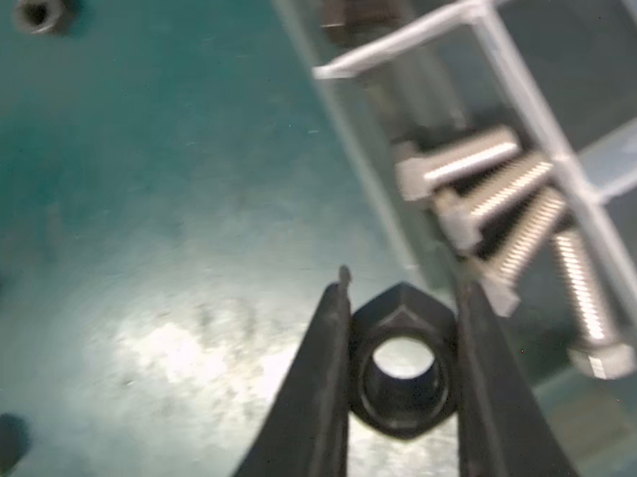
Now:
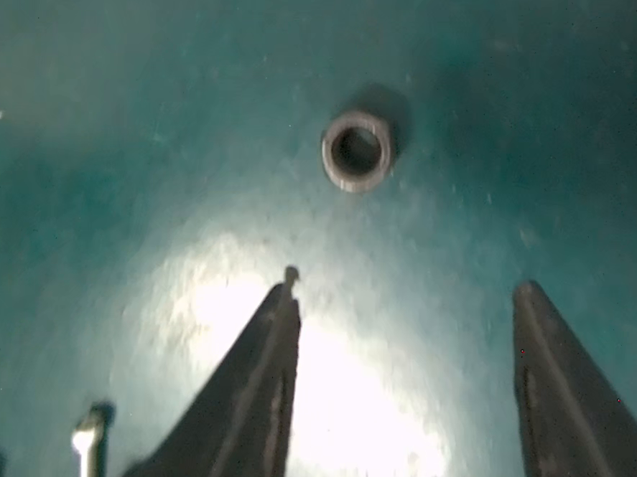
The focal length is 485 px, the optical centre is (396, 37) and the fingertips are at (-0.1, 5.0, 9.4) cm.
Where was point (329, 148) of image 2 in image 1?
[15, 13]
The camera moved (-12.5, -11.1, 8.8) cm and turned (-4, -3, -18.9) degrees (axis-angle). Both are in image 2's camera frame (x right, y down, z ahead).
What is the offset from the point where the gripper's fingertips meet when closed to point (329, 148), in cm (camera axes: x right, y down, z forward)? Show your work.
Match in image 1: (15, 13)
Lens distortion: small
Without the rotation = (15, 13) rotated by (4, 3, 18.9) degrees = (82, -135)
Shift in y = -135 - 148 = -283 px
Pixels from centre = -135 - 37 = -172 px
Depth = (focal length * move down - pixels from centre * move ahead) / shift = (485 * (-11.1) - (-172) * 8.8) / (-283) = (-5383.5 - (-1513.6)) / (-283) = -3869.9 / (-283) = 13.7 cm
Right of the camera ≈ -1.9 cm
Down from the camera ≈ 2.9 cm
From the fingertips = (right, down, depth) - fingertips = (-1.9, 2.9, 13.7) - (-0.1, 5.0, 9.4) = (-1.8, -2.1, 4.3) cm
Between the fingers? no
